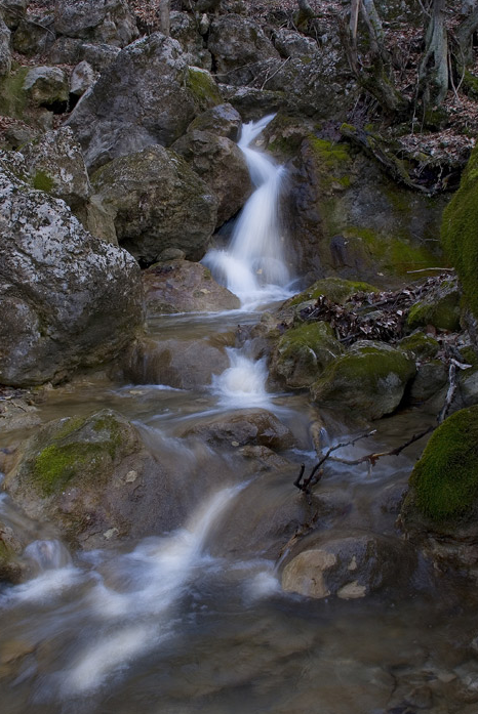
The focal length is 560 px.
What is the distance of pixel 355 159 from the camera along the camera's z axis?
11609 millimetres

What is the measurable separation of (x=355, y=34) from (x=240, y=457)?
452 inches

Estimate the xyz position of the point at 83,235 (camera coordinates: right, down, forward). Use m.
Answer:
(-1.92, -1.51, 6.85)

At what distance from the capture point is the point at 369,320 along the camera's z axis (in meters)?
7.39

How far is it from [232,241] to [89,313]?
582cm

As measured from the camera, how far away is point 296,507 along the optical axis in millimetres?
4460

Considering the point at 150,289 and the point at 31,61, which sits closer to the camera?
the point at 150,289

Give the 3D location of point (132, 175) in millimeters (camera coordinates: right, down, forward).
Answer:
(-1973, -3376, 10266)

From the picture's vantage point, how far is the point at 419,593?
357 centimetres

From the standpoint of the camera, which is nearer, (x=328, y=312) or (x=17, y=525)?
(x=17, y=525)

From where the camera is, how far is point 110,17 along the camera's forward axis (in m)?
16.6

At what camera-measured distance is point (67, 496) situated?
447cm

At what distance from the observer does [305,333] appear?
279 inches

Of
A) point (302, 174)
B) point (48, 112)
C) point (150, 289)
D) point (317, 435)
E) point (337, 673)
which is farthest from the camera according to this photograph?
point (48, 112)

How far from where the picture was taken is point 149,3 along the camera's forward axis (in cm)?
1813

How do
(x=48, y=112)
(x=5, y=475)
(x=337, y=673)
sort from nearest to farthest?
(x=337, y=673)
(x=5, y=475)
(x=48, y=112)

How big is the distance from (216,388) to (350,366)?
1.75 m

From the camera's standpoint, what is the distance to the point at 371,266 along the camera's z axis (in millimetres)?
10442

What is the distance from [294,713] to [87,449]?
268 cm

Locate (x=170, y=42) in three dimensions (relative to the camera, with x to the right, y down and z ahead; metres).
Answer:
(-1.60, -7.40, 12.88)

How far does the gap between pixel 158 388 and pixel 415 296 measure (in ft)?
12.4

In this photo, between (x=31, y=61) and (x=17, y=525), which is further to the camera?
(x=31, y=61)

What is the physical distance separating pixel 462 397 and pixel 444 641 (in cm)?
257
